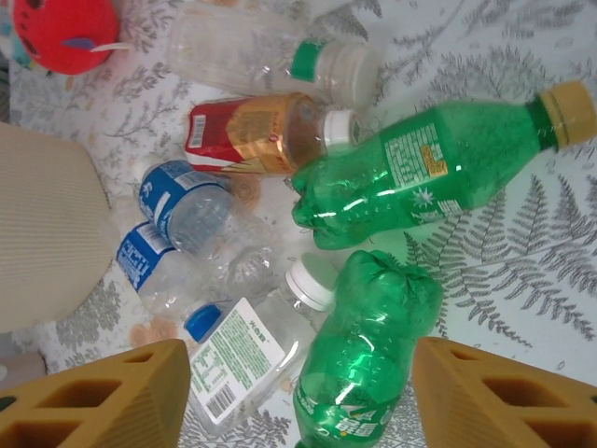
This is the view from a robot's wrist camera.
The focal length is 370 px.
claw tip to the green bottle @ (x=368, y=355) distance ... 120 millimeters
